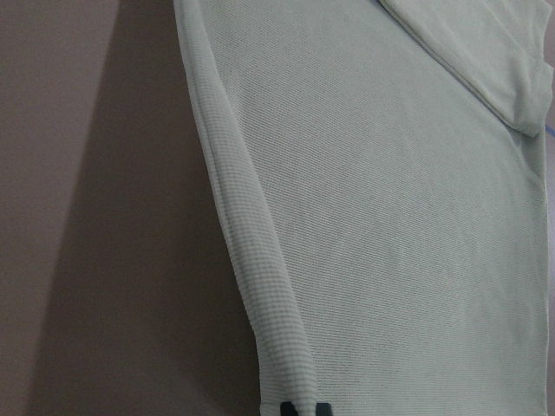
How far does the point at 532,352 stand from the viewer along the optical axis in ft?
1.465

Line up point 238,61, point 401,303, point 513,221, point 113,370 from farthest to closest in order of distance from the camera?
point 513,221, point 401,303, point 238,61, point 113,370

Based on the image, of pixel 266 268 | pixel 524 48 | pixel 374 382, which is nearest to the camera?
pixel 266 268

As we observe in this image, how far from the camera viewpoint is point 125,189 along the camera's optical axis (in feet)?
0.761

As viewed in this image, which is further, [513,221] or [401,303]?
[513,221]

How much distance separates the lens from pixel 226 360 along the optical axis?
0.251m

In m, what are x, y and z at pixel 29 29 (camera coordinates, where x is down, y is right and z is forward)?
(-0.098, -0.134, 0.216)

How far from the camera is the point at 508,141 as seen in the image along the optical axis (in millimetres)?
486

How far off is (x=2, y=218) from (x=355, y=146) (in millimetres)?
251

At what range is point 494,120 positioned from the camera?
474mm

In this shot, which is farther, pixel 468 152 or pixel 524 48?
pixel 524 48

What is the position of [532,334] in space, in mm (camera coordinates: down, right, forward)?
(139, 286, 452)

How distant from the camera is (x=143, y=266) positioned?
23.2cm

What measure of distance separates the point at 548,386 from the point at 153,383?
1.512ft

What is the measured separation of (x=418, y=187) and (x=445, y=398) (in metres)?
0.190

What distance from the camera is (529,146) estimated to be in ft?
1.660

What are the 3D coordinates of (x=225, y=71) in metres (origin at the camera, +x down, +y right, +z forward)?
(-0.096, -0.036, 0.278)

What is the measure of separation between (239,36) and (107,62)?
0.318ft

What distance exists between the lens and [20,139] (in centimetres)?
20.7

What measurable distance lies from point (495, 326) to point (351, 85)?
28.8cm

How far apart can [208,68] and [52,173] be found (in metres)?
0.101

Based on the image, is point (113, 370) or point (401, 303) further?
point (401, 303)

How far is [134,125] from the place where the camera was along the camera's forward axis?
0.240 m
